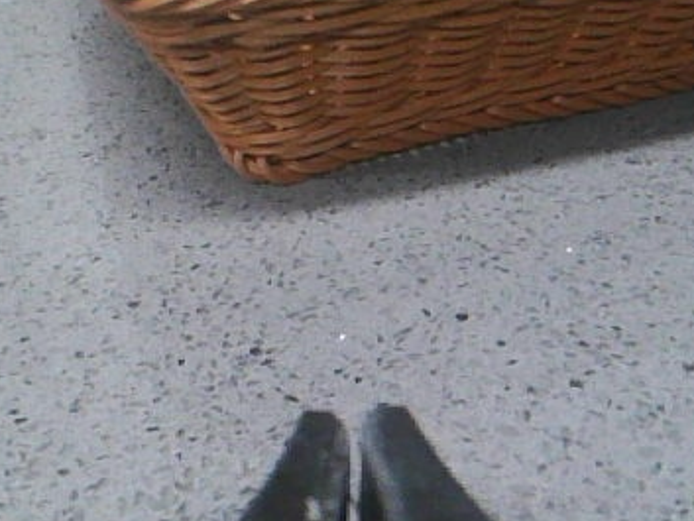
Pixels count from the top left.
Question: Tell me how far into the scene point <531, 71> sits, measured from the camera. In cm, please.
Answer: Approximately 24.7cm.

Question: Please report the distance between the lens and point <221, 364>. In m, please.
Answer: Approximately 0.202m.

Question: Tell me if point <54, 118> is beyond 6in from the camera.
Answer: Yes.

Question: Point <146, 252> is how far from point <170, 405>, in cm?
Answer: Approximately 5.5cm.

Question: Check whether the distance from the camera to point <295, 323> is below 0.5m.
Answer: Yes.

